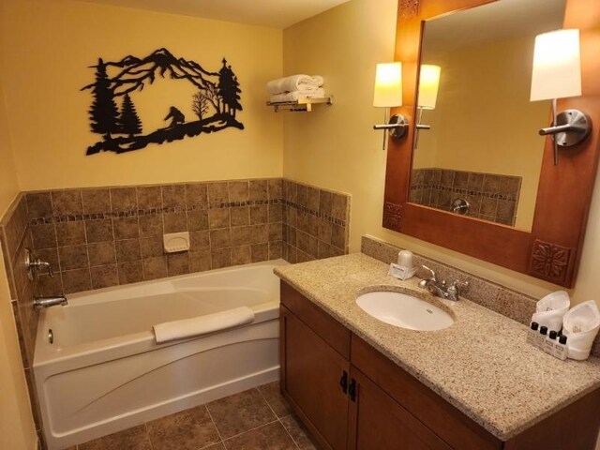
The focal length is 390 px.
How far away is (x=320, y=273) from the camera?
1.93 m

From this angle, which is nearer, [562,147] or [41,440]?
[562,147]

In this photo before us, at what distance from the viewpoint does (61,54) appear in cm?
226

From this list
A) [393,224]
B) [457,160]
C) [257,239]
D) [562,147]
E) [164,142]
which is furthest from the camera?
[257,239]

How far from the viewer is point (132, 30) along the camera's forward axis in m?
2.39

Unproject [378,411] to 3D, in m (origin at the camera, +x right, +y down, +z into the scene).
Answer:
(0.28, 0.67, 1.40)

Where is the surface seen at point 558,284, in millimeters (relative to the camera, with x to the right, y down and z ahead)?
(893, 206, 1332)

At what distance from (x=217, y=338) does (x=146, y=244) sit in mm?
939

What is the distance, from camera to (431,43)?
67.6 inches

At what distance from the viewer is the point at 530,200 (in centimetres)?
140

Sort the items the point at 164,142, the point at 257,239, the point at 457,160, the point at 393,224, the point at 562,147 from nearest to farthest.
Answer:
the point at 562,147 < the point at 457,160 < the point at 393,224 < the point at 164,142 < the point at 257,239

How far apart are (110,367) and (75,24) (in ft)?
6.42

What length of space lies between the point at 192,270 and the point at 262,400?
3.66 feet

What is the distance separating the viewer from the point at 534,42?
4.27ft

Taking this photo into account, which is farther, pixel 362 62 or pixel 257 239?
pixel 257 239

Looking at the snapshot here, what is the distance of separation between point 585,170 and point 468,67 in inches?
24.7

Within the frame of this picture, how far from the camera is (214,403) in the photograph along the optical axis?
7.42ft

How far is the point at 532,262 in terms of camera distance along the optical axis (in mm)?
1396

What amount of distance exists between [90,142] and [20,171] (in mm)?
420

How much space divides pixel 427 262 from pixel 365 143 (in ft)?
2.54

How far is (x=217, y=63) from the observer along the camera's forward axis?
2.69 m

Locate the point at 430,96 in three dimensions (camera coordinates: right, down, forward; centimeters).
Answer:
(59, -59, 175)

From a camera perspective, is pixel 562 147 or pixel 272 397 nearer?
pixel 562 147
